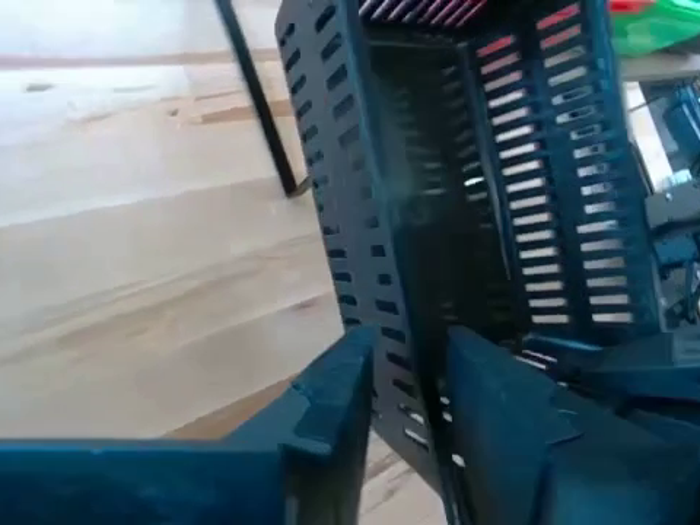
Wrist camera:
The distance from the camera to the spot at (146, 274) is 283 mm.
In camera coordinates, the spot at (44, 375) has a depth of 249 mm.
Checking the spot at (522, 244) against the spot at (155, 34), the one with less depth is the spot at (522, 244).
